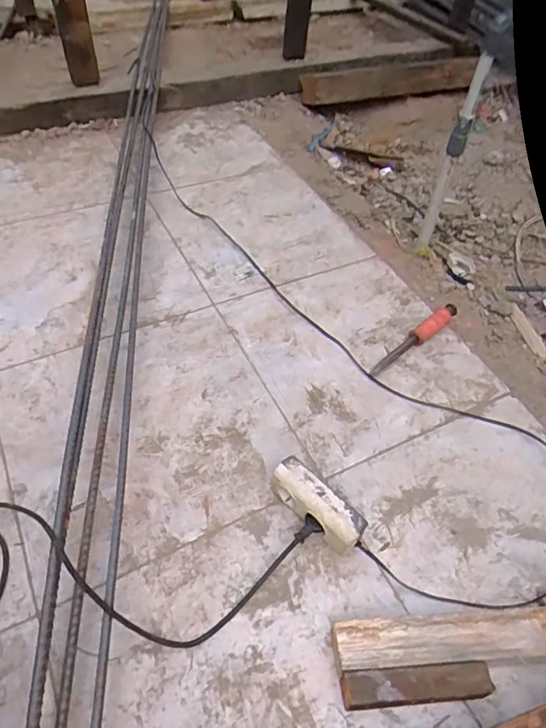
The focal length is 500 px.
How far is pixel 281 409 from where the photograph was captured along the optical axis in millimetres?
814

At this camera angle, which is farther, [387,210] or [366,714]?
[387,210]

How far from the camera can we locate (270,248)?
1.085 meters

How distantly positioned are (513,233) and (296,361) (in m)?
0.779

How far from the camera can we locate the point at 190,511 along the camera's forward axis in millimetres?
695

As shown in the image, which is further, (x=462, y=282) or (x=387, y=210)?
(x=387, y=210)

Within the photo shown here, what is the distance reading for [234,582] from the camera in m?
0.637

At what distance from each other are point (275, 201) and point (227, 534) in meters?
0.803

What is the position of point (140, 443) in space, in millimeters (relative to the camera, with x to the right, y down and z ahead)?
(-198, 119, 754)

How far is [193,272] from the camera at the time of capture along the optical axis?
1.022 m

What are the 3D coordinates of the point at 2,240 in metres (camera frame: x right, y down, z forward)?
(-0.565, -0.259, 1.055)

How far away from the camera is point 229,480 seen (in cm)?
72.9

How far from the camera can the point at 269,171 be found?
128.7cm

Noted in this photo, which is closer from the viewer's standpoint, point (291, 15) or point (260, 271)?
point (260, 271)

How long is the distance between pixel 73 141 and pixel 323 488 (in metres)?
1.150

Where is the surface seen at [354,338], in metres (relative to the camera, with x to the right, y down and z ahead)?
(0.149, -0.046, 0.923)

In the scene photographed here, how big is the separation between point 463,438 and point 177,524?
0.458 metres

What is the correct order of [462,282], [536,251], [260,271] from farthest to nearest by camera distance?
[536,251], [462,282], [260,271]

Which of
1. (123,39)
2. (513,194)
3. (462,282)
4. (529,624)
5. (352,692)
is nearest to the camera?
(352,692)

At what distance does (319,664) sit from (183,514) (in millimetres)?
251

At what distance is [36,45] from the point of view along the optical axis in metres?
1.798

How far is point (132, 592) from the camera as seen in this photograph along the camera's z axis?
2.033 ft

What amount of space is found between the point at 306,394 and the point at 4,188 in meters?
0.908
